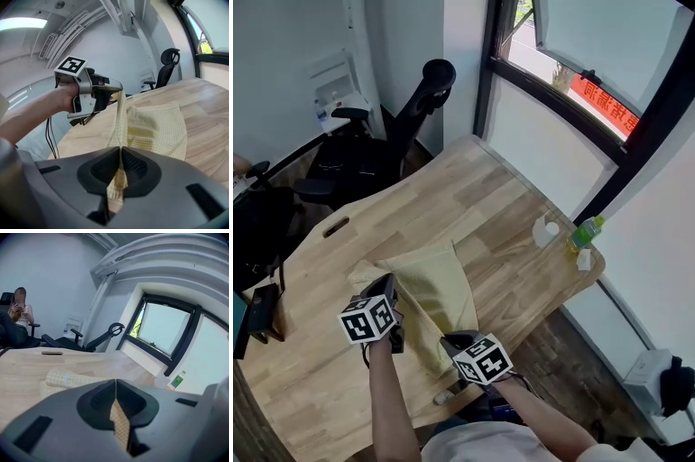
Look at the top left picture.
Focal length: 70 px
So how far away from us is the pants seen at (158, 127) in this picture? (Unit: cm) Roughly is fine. approx. 20 cm
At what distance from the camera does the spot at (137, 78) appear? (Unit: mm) approx. 1612 mm
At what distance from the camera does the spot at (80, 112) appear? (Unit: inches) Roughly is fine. approx. 6 in
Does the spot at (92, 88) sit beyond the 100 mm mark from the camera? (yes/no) yes
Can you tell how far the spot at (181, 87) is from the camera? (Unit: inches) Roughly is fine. approx. 12 in
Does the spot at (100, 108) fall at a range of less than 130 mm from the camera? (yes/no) no
